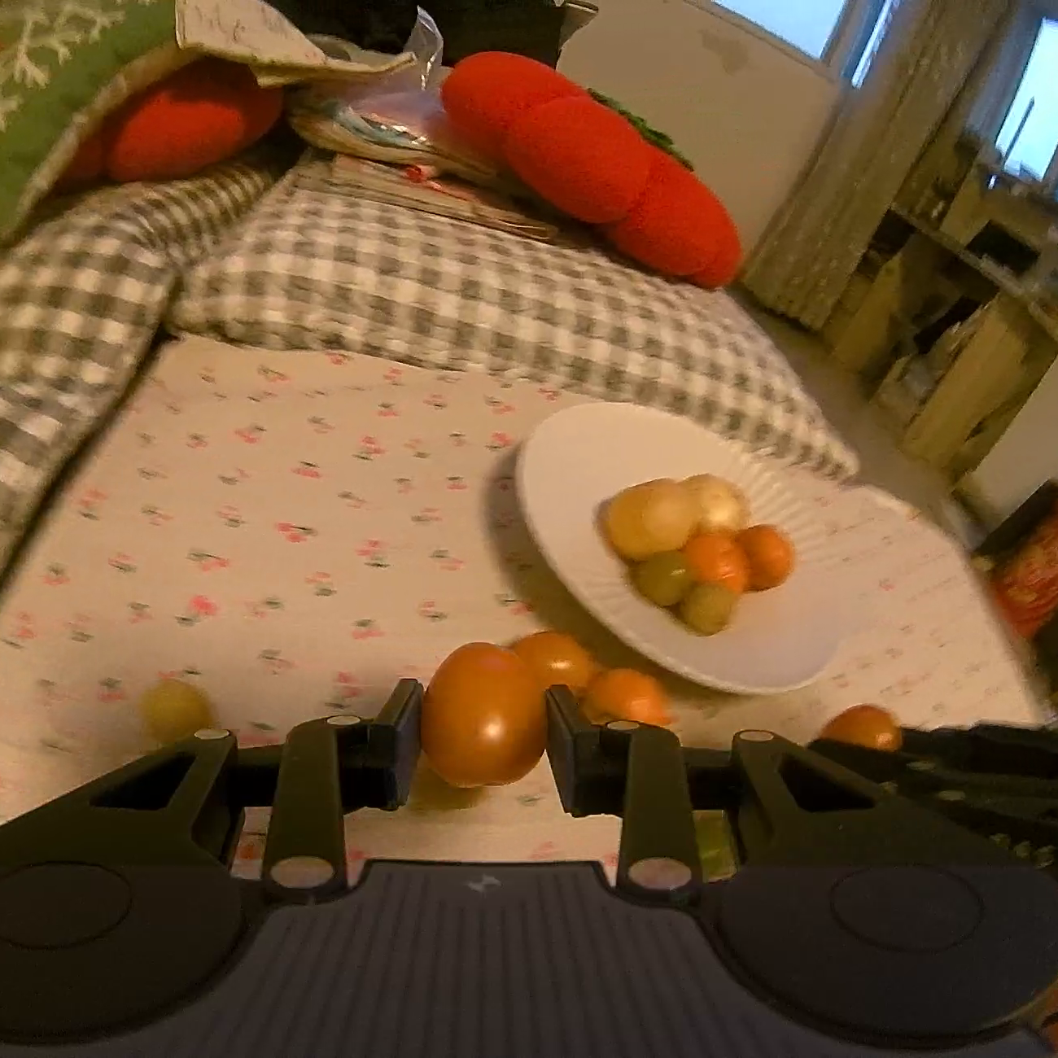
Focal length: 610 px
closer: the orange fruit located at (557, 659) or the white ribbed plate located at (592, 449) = orange fruit
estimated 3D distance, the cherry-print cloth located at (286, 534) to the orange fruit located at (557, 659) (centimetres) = 14.4
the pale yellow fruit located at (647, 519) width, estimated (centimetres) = 3.6
